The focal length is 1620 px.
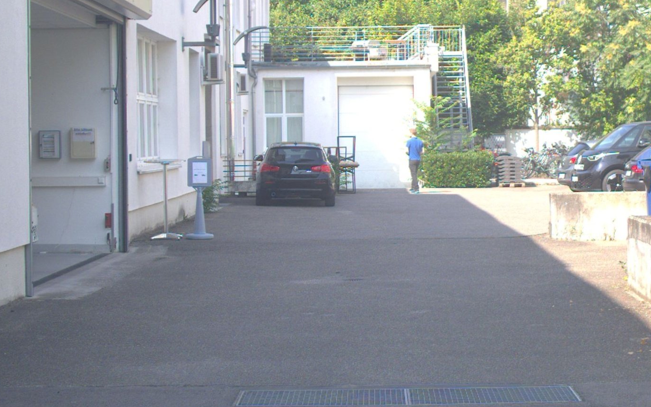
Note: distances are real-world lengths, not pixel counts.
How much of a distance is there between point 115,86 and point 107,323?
8.84 metres

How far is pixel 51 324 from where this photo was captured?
13.7m

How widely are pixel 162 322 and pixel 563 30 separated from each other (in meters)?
44.8

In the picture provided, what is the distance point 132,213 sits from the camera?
73.2 feet

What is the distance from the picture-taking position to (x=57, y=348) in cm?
1231

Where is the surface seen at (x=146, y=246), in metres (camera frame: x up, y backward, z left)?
(-0.59, -22.66, 2.49)

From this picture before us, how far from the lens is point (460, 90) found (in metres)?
57.7

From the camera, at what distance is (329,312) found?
569 inches

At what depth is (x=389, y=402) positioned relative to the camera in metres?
9.90

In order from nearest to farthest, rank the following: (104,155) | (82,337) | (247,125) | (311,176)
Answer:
(82,337)
(104,155)
(311,176)
(247,125)

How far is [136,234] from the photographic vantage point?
880 inches

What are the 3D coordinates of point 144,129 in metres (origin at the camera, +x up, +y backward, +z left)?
(1.03, -22.85, 2.55)

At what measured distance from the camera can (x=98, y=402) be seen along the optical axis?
9794 mm

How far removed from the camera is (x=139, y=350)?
482 inches

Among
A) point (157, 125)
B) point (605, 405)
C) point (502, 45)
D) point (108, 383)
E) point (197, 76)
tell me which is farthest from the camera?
point (502, 45)

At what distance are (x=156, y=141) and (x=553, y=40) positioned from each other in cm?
3286

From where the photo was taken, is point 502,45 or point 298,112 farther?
point 502,45

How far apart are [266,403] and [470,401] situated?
1.24 m

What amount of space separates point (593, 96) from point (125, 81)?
135 feet

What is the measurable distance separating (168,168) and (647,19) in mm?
35161

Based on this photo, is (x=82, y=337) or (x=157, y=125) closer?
(x=82, y=337)

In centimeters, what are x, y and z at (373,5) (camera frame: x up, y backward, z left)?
(957, -7859, -233)

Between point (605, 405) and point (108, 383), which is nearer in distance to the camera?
point (605, 405)
